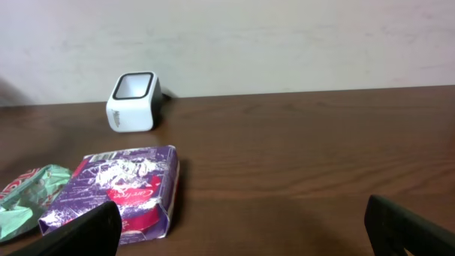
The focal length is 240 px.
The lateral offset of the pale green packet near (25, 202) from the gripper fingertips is 10 in left.
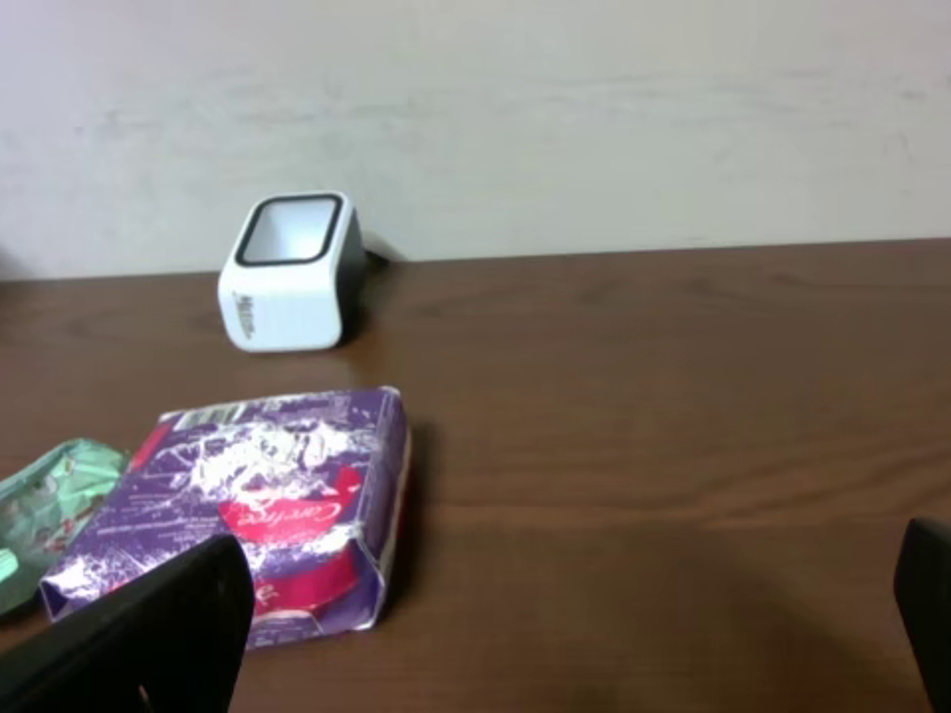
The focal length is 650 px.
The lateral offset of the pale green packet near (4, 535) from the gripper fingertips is 10 in left.
